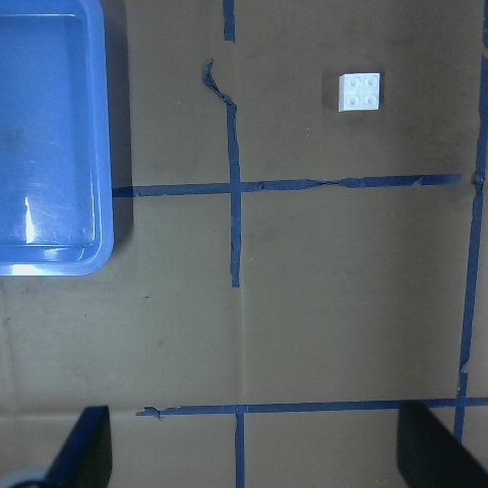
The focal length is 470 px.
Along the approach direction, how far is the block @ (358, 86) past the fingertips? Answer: 27.8cm.
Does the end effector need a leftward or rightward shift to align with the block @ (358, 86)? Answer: Right.
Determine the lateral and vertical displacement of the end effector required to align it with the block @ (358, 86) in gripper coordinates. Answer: Right: 11.4cm, then up: 17.4cm.
